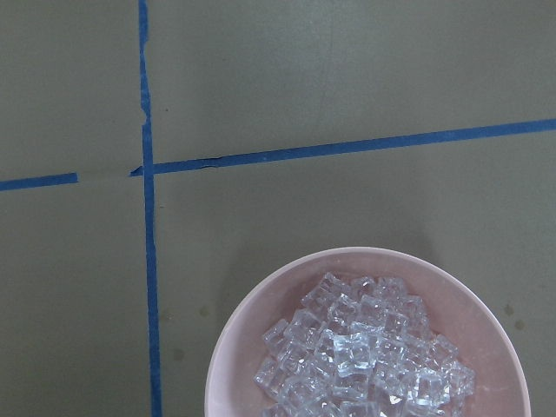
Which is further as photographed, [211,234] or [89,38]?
[89,38]

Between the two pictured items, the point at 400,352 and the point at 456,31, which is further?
the point at 456,31

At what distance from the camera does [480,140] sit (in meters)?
0.363

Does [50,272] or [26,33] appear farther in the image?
[26,33]

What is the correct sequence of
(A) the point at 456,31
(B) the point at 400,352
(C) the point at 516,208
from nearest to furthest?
(B) the point at 400,352 → (C) the point at 516,208 → (A) the point at 456,31

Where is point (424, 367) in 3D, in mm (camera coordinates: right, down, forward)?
(109, 120, 302)

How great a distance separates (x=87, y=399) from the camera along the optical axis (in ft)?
1.207

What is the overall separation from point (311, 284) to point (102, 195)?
0.733ft

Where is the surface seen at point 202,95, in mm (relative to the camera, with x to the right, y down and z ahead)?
(-75, -110, 394)

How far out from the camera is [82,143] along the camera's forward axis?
40.0 centimetres

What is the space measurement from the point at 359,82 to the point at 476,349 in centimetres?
24.8

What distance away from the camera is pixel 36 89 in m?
0.412

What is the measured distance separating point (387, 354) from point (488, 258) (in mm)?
131

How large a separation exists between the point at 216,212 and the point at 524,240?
0.902 ft

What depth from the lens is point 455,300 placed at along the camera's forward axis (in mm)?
272

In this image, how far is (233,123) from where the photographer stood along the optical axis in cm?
38.7

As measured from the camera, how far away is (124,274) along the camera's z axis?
0.379 meters

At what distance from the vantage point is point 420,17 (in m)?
0.383

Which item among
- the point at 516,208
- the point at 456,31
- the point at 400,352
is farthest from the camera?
the point at 456,31

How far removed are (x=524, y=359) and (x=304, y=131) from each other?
0.899 ft

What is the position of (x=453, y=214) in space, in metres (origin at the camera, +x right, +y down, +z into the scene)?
(0.156, 0.006, 0.358)

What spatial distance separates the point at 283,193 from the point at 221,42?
16.5 cm

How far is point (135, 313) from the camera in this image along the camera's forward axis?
0.374 meters
